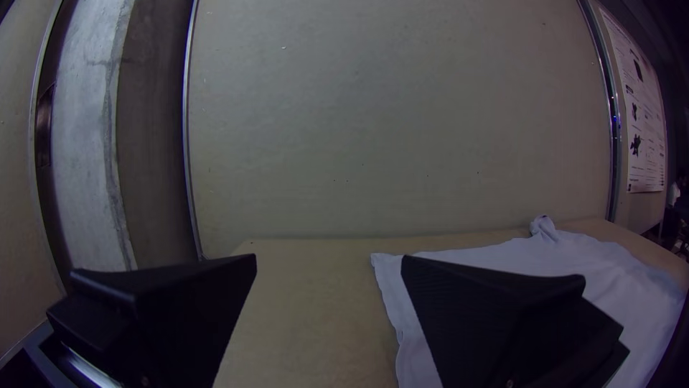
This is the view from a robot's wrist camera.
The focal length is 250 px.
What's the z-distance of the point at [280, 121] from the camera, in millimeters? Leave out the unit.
546

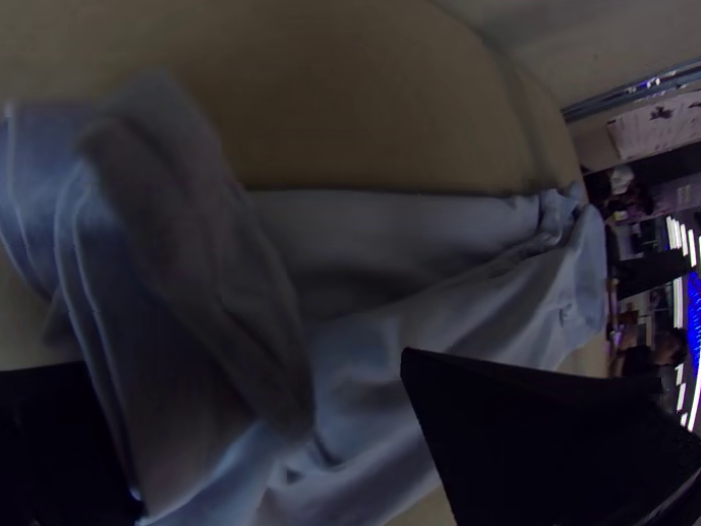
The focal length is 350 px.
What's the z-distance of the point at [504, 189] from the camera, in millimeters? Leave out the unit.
293

